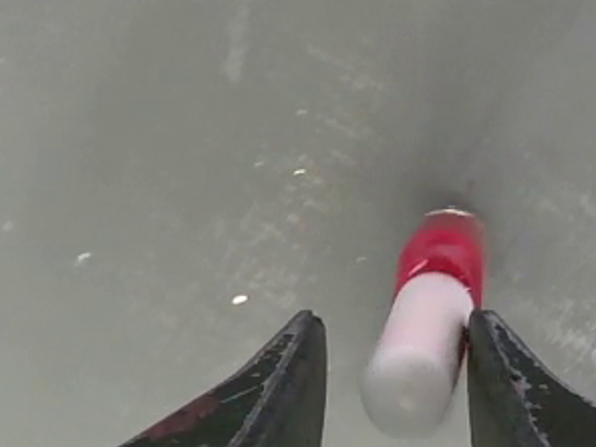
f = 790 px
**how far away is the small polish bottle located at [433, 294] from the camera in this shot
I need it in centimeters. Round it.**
roughly 15 centimeters

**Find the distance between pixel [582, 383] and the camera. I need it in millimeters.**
roughly 206 millimeters

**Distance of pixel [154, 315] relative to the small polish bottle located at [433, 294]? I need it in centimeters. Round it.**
roughly 10 centimeters

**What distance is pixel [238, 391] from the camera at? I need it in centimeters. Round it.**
roughly 11 centimeters

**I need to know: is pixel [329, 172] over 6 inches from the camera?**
yes

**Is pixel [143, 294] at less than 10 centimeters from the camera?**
no

